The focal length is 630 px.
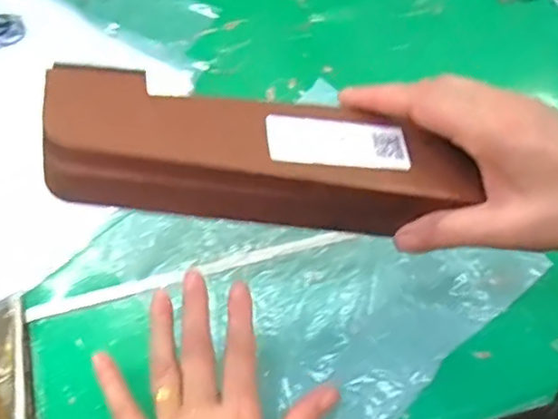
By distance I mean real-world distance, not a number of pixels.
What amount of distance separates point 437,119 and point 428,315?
0.166 meters

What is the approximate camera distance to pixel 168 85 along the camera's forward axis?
0.556m

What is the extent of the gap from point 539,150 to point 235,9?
0.373 m

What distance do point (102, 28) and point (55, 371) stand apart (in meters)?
0.333

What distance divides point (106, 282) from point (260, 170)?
19.3 centimetres

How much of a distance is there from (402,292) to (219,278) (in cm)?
13.3

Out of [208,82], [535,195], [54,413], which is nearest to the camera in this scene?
[535,195]

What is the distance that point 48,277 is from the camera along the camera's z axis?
47.0 cm

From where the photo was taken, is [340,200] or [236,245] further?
[236,245]

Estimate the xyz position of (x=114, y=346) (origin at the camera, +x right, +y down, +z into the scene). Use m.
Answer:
(-0.115, 0.096, 0.436)

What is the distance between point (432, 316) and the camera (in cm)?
44.9

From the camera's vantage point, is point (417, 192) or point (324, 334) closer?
point (417, 192)

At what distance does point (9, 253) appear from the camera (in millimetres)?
473

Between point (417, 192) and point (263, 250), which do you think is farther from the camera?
point (263, 250)

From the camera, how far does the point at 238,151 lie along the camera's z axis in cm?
33.0

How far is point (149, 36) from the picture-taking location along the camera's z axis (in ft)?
1.958

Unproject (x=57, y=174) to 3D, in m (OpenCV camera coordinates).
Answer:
(-0.114, -0.018, 0.318)

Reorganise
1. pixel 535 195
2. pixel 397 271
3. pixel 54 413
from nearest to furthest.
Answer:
pixel 535 195, pixel 54 413, pixel 397 271

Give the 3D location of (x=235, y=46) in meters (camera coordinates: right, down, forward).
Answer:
(-0.040, -0.152, 0.585)

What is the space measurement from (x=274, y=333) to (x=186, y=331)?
74mm

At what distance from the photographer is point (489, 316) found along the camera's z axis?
0.446 metres

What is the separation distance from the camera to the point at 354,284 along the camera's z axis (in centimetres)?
46.2

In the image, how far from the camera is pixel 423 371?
41.9cm
